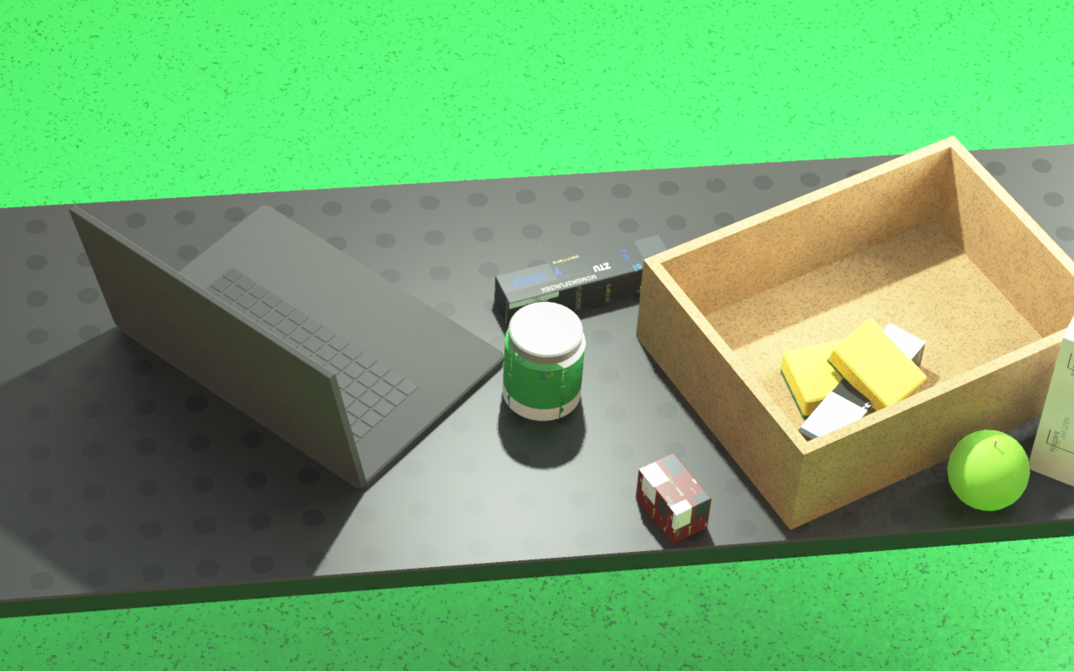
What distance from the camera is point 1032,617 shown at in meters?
3.570

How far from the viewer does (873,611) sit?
140.35 inches

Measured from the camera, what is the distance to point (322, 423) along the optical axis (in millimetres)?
2805

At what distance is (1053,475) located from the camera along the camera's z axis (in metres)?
2.932

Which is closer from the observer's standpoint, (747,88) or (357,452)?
(357,452)

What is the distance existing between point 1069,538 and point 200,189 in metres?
1.306

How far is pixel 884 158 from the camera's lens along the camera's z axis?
10.642ft

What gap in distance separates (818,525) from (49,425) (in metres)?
0.799

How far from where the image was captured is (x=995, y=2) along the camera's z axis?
435.8 centimetres

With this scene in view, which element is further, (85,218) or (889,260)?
(889,260)

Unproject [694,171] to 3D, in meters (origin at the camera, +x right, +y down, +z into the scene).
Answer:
(0.179, -0.187, 3.216)

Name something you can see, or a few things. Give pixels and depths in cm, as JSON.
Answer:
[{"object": "laptop", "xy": [315, 312], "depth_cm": 302.9}]

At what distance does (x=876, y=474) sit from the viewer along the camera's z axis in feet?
9.480

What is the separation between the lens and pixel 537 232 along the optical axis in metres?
3.140

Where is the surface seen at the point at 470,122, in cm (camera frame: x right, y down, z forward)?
(-9.7, -31.2, 412.9)

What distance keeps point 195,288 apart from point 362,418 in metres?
0.263

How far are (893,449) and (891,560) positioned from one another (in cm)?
77.4

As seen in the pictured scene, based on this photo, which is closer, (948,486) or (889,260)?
(948,486)
